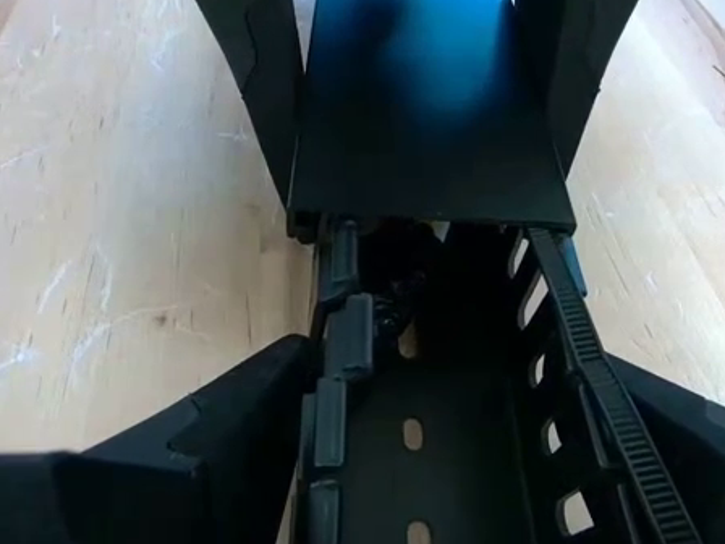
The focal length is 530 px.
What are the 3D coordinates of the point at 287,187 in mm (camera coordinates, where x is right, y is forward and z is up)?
(-17, 117, 19)

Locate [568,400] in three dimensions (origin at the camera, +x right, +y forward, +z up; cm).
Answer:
(3.5, 8.9, -2.2)

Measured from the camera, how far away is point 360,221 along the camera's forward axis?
0.091m

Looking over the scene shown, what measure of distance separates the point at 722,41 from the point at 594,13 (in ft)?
0.629

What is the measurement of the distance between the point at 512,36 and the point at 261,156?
80 mm

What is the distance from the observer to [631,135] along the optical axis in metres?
0.189

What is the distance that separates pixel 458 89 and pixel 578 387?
0.212 ft

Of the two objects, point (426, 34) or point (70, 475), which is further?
point (426, 34)

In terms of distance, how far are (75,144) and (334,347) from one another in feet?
0.395

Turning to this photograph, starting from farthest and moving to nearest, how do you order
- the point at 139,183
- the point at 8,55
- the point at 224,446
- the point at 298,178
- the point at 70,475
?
the point at 8,55 → the point at 139,183 → the point at 298,178 → the point at 224,446 → the point at 70,475

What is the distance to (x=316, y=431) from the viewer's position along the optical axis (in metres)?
0.072

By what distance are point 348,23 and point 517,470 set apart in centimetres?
10.4

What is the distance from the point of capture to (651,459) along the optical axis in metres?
0.067

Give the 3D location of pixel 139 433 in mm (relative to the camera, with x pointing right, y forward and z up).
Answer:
(-27, 64, -20)

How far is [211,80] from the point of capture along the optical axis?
7.04 inches

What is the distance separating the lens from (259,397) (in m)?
0.075

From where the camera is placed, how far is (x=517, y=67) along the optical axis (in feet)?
0.381

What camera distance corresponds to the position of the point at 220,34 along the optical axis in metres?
0.103

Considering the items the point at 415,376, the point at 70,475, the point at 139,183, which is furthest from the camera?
the point at 139,183

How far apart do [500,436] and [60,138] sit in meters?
0.147

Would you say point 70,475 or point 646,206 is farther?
point 646,206

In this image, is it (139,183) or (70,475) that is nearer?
(70,475)

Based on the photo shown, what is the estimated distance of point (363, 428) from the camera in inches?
4.37
